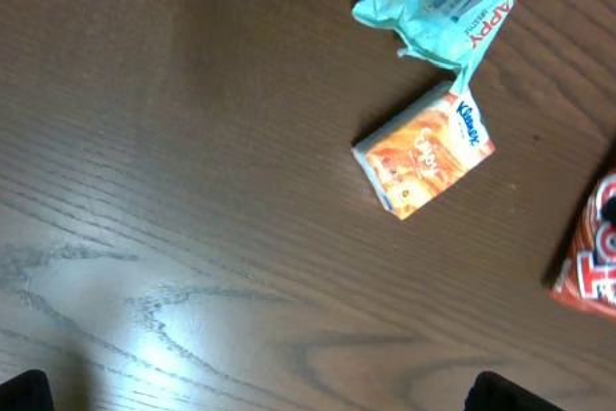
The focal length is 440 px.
If the mint-green packet @ (446, 28) tows the red snack packet @ (604, 260) behind it, which way is the pair heading in the image, left or right?
Answer: left
If a finger tracing straight across the picture must touch the orange-red packet @ (422, 151) before the red snack packet @ (604, 260), does it start from the right or left?
Answer: left
If a banner gradually covered the image from the bottom up, which of the red snack packet @ (604, 260) or the orange-red packet @ (422, 151) would be hidden first?
Answer: the red snack packet
Cropping away the lower part of the picture bit by bit, which of the mint-green packet @ (446, 28) or the red snack packet @ (604, 260) is the last to remain?
Answer: the mint-green packet
